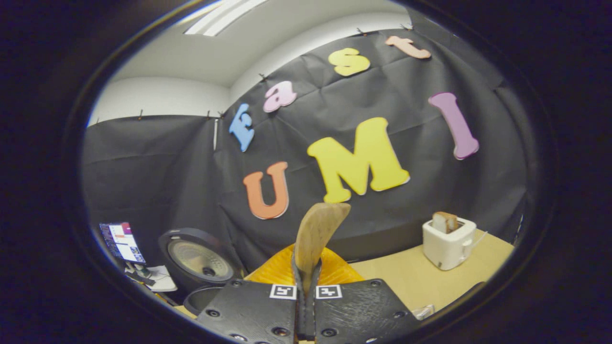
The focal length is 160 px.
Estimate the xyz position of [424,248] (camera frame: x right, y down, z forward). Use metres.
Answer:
(0.501, 0.298, 0.452)

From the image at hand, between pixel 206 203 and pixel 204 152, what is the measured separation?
45.5cm

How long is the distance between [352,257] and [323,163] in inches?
19.44

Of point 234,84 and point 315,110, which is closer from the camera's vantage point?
point 315,110

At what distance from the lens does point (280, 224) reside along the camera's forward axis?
0.777m

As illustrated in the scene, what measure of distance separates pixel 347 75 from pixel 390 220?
76.5 centimetres

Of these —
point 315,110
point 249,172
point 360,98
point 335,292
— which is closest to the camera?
point 335,292

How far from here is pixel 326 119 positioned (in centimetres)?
64.0

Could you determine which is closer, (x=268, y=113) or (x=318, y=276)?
(x=318, y=276)

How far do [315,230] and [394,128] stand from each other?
58.3cm

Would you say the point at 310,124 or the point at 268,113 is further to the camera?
the point at 268,113

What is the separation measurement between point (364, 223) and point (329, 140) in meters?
0.417

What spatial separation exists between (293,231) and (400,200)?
0.505 metres

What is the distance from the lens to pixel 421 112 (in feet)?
1.349

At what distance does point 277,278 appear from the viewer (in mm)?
85

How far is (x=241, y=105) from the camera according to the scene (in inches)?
39.03

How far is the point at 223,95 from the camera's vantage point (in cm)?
176.9

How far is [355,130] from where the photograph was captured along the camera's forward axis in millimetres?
574

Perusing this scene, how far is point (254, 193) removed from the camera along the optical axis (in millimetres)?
873

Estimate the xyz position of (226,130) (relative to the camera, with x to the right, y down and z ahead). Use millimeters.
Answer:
(-612, -501, 1072)

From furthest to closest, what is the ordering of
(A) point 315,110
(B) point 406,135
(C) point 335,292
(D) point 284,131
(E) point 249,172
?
(E) point 249,172, (D) point 284,131, (A) point 315,110, (B) point 406,135, (C) point 335,292

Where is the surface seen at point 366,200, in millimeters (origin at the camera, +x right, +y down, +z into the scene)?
(242, 64, 571)

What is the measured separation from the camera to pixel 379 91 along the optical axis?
1.633 feet
